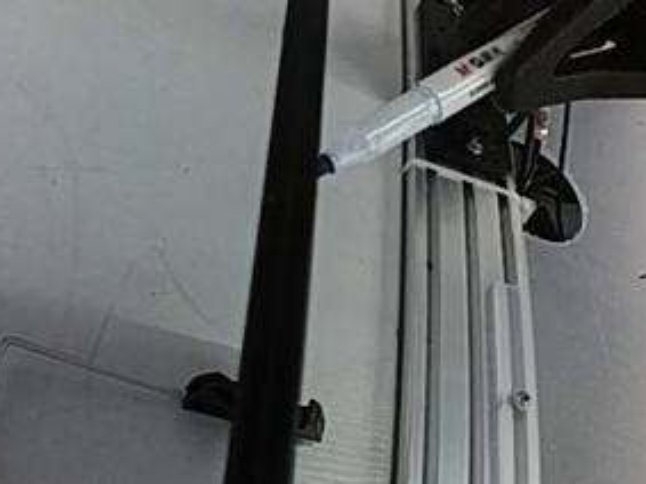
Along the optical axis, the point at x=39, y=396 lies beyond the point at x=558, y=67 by 174 millimeters.
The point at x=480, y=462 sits 422 millimeters from the camera.
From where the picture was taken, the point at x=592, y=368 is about 508 millimeters away.
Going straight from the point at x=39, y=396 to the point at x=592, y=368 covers 357 millimeters.
